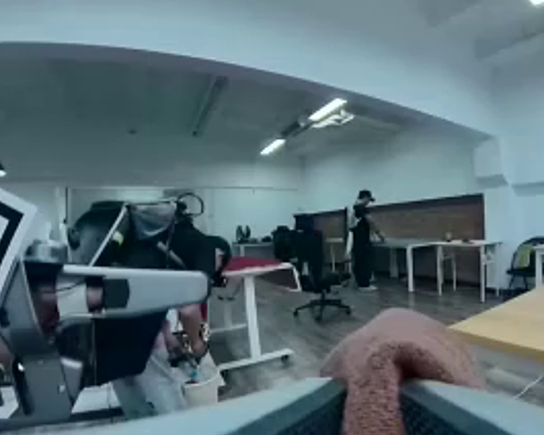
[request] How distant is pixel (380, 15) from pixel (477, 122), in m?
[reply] 1.62 meters.
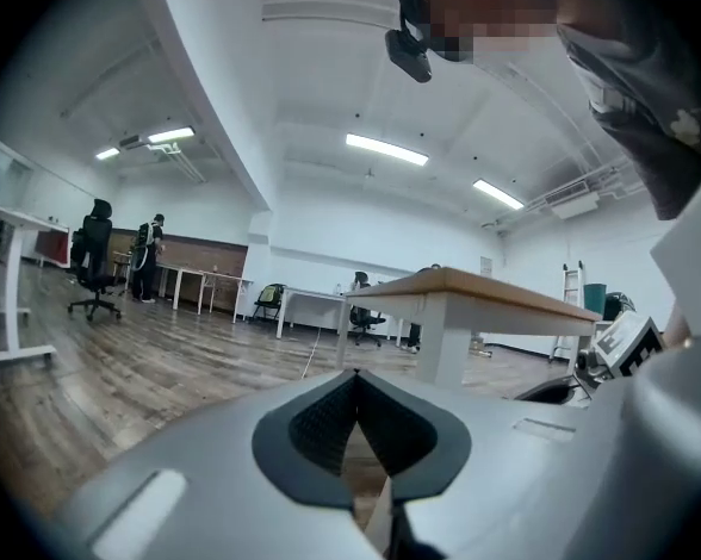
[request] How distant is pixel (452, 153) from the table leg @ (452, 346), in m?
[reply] 3.48 meters.
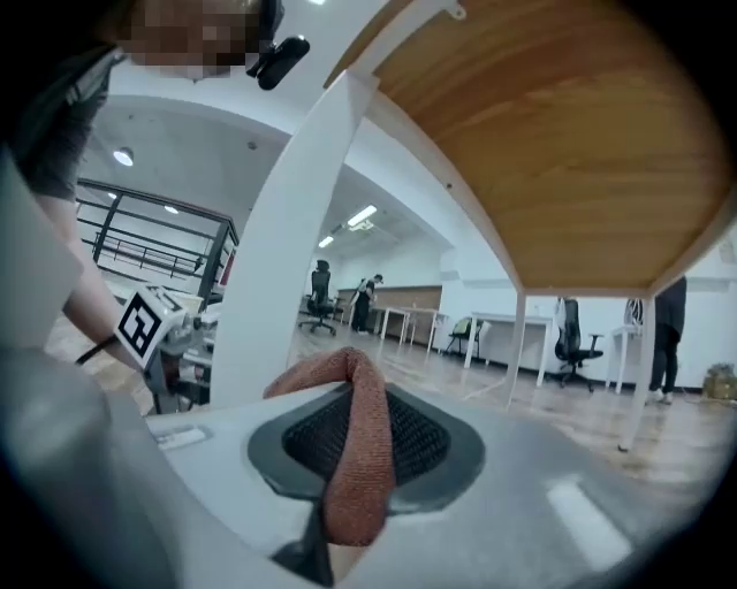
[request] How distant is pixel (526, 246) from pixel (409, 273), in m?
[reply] 3.94 meters.
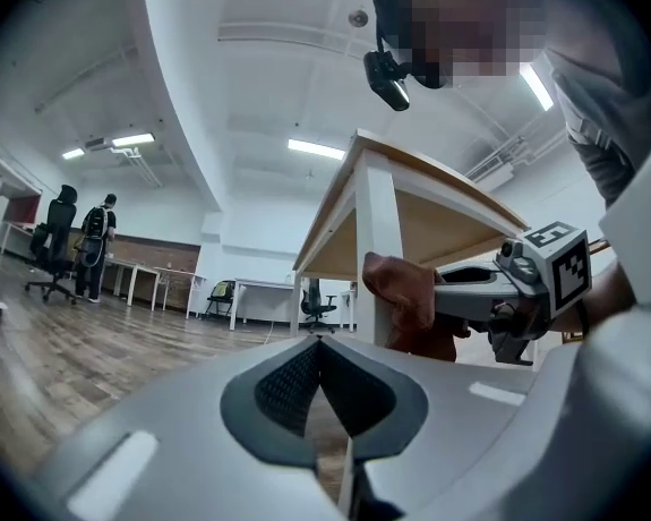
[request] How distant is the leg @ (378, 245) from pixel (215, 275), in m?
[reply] 3.38 meters.
